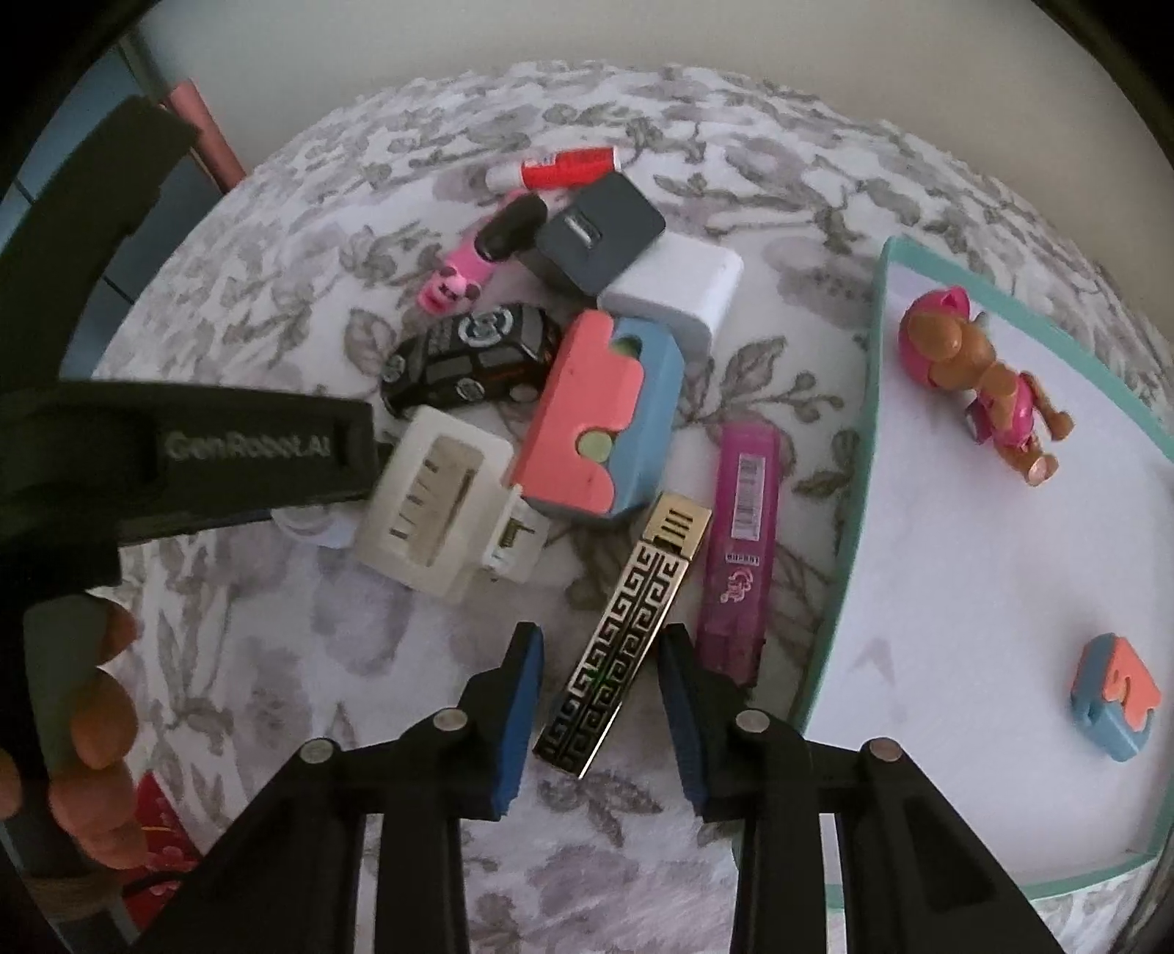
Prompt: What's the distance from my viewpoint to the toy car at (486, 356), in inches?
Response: Depth: 5.5 in.

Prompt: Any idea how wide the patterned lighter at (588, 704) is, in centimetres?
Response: About 1.5 cm, judging by the image.

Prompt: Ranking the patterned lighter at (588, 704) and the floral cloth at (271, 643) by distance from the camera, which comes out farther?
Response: The floral cloth is deeper.

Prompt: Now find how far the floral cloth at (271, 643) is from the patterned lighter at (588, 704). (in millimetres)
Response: Straight line: 132 mm.

